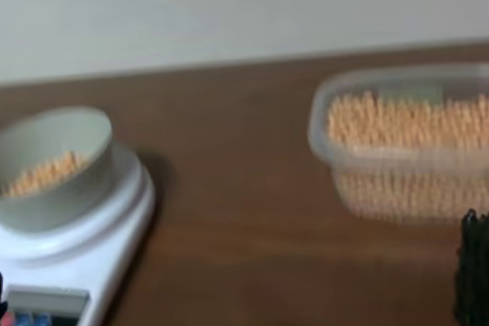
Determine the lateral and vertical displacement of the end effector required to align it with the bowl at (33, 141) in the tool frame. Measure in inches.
6.4 in left, then 5.0 in down
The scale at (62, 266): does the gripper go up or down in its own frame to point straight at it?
Down
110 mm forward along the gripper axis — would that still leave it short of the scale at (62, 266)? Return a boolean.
True
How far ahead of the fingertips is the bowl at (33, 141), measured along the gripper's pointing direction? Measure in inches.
Around 11.5 in
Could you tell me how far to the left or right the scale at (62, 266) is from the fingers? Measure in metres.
0.111 m left
